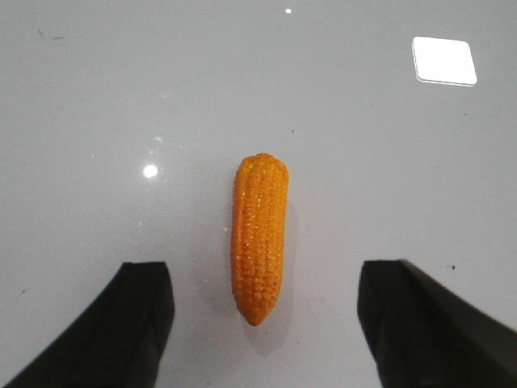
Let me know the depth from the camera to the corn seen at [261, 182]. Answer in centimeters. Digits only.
31.6
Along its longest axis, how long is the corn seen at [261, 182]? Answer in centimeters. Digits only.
13.4
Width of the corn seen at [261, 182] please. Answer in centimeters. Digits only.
4.0
